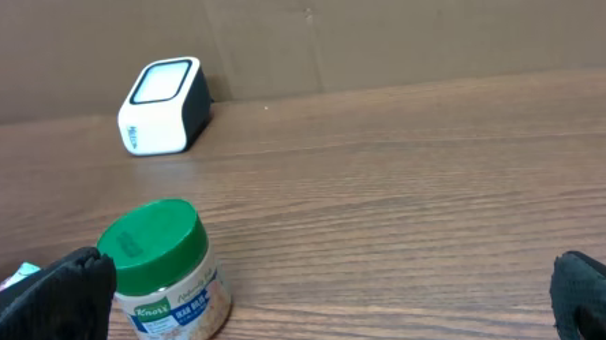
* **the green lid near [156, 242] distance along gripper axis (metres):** 0.146
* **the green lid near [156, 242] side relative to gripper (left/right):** left
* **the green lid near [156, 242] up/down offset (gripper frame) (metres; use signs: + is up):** -0.120
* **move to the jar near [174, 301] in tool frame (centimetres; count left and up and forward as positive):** [10.6, -15.2, 12.9]
